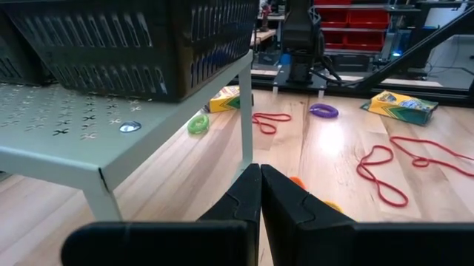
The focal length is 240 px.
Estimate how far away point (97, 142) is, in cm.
10.0
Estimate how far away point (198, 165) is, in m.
0.34
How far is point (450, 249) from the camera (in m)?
0.04
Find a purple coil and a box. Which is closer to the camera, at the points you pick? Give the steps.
Purple coil: pixel (321, 110), depth ≈ 49.0 cm
Box: pixel (409, 109), depth ≈ 43.4 cm
Comparison: 43.4 < 49.0
Closer: box
